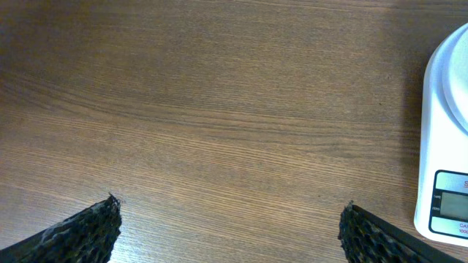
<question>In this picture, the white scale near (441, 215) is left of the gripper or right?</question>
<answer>Right.</answer>
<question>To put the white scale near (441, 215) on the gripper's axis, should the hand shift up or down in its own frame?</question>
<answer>Down.</answer>
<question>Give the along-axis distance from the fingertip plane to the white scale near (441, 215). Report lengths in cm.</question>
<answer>About 8.2cm.</answer>
